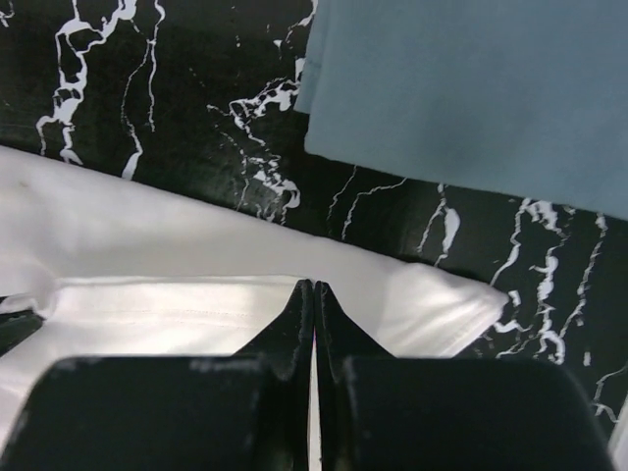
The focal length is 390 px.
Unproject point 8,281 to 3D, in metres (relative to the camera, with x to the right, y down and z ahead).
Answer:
(-0.199, 0.027, 0.245)

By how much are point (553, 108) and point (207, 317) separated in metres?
0.21

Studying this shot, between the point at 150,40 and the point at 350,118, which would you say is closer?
the point at 350,118

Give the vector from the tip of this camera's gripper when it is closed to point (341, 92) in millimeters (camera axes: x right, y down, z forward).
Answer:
(12, -81, 12)

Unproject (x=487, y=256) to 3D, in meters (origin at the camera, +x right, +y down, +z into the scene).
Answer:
(0.106, 0.011, 0.240)

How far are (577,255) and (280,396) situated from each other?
25.6 centimetres

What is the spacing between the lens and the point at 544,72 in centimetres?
15.3

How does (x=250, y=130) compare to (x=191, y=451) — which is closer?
(x=191, y=451)

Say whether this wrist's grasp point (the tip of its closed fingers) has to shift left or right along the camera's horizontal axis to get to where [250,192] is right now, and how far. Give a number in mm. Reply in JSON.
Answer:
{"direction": "left", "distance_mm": 39}

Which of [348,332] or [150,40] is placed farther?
[150,40]

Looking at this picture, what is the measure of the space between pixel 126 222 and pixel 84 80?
8.4 centimetres

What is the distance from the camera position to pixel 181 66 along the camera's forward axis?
217 mm

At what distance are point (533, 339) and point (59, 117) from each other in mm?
327

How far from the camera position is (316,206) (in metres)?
0.23

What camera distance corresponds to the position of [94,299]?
9.41 inches

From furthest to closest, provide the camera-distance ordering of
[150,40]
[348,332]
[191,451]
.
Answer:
[150,40] > [348,332] > [191,451]

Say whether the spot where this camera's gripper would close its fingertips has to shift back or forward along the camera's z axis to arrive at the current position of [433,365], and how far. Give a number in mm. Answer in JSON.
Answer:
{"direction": "back", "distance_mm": 115}

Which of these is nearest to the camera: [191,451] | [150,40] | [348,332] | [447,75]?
[191,451]

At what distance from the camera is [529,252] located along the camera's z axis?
9.42 inches

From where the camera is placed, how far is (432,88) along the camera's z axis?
0.16m

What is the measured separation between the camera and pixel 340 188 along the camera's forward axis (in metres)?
0.23

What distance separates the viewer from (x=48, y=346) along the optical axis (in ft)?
0.79

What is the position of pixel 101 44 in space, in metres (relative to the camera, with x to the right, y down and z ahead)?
(-0.122, -0.110, 0.215)

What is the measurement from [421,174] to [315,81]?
65 millimetres

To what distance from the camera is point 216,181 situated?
23.1 centimetres

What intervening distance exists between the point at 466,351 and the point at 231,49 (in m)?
0.24

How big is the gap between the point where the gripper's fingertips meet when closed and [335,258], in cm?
8.7
